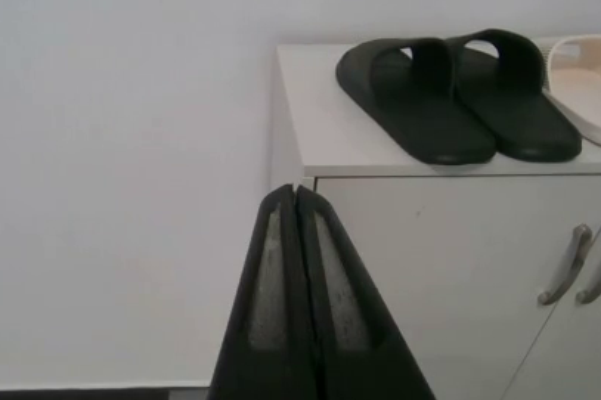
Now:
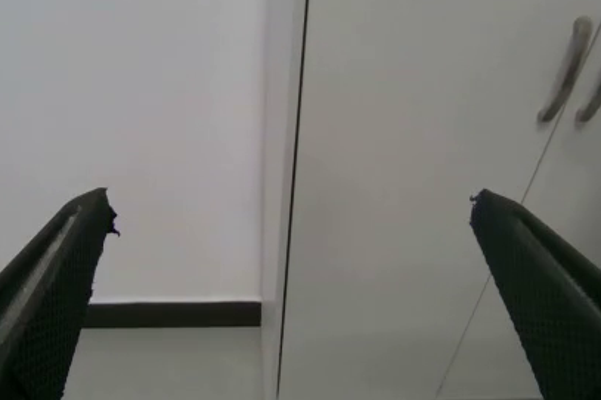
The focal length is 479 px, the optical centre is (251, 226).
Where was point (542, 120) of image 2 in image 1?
[544, 303]
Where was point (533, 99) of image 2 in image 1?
[534, 287]
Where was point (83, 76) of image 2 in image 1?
[86, 196]
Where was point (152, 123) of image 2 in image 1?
[155, 236]
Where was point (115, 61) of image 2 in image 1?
[119, 183]
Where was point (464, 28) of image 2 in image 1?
[468, 239]
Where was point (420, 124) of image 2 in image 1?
[422, 310]
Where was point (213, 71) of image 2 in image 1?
[216, 191]
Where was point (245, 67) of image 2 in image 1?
[248, 187]
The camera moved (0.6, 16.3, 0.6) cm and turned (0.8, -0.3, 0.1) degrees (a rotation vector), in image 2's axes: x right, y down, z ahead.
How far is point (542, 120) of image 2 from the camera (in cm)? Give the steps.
Same point in image 1: (544, 303)
Lens distortion: small
Corrected for the turn = (544, 303) rotated by (-0.8, 0.3, -0.1) degrees = (548, 310)
Shift in y = 310 - 120 = 190 px
Pixels from centre = 310 - 226 = 84 px
Depth = (focal length · move down - pixels from centre · move ahead) / shift = (479 · 16.3 - 84 · 0.6) / 190 = (7807.7 - 50.4) / 190 = 7757.3 / 190 = 40.8 cm
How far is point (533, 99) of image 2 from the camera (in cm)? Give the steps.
Same point in image 1: (534, 287)
Lens distortion: small
Corrected for the turn = (534, 287) rotated by (-0.8, 0.3, -0.1) degrees = (538, 294)
Shift in y = 294 - 99 = 195 px
Pixels from centre = 294 - 226 = 68 px
Depth = (focal length · move down - pixels from centre · move ahead) / shift = (479 · 16.3 - 68 · 0.6) / 195 = (7807.7 - 40.8) / 195 = 7766.9 / 195 = 39.8 cm
